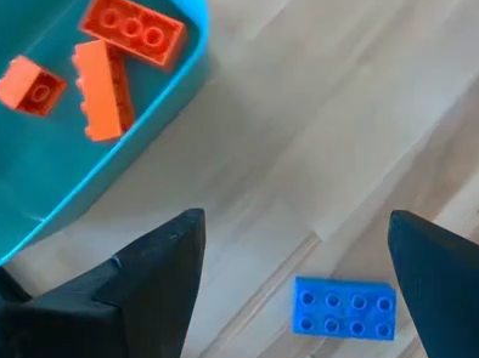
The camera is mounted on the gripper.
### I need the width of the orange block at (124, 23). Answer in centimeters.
About 3.2 centimeters

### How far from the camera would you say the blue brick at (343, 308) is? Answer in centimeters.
About 25.9 centimeters

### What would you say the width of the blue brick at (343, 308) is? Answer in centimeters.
About 3.5 centimeters

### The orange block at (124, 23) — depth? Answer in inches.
About 10.6 inches

